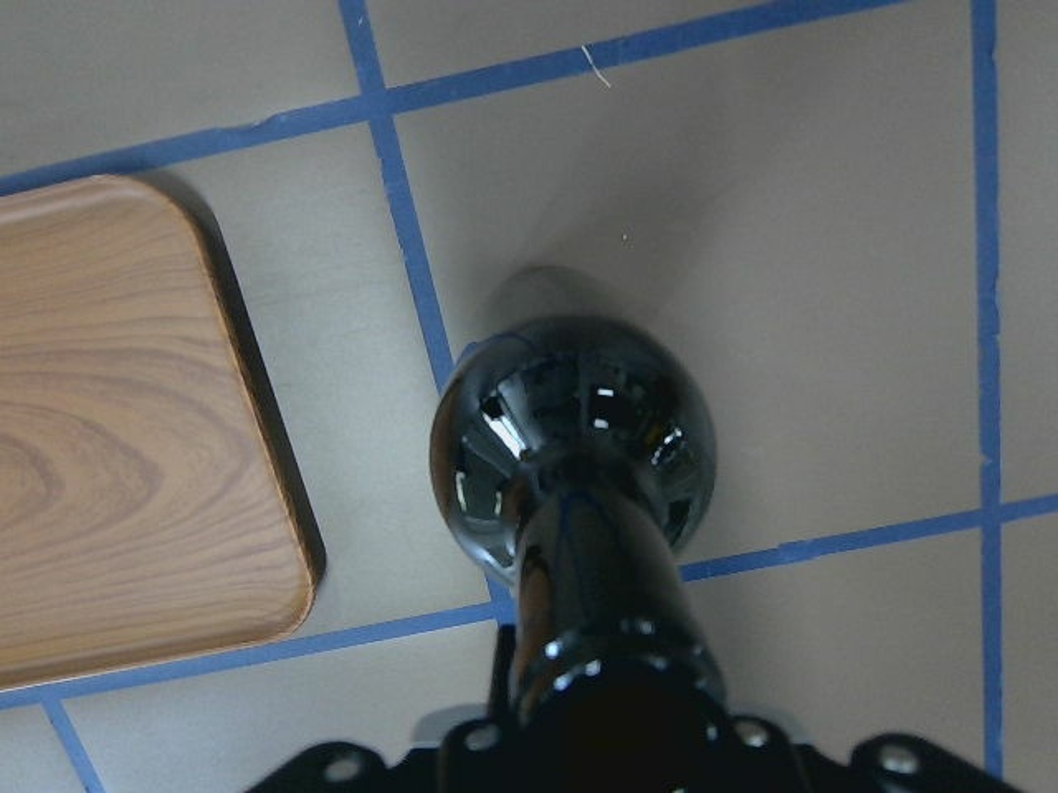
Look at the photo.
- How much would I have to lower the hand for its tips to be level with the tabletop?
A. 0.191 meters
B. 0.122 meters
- A. 0.191 meters
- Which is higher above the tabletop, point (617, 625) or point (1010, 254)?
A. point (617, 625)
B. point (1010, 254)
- A. point (617, 625)
